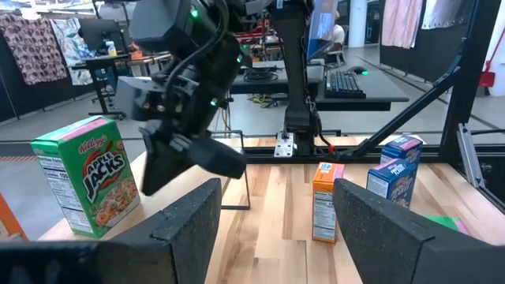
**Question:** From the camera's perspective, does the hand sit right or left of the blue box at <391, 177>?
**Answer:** Left

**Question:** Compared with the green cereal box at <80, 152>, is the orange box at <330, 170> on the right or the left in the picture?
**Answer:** Right

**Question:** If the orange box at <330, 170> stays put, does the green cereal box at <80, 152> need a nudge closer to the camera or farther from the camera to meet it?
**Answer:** Farther

